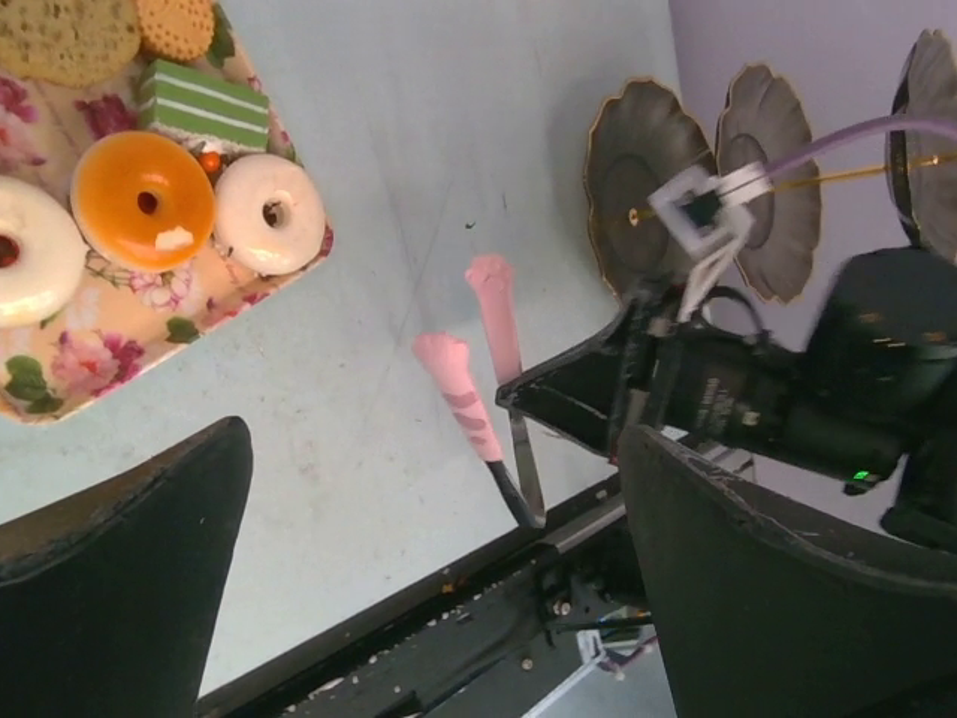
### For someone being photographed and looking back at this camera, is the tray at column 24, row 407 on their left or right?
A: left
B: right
B

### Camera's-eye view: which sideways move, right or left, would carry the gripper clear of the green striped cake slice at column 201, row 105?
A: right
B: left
A

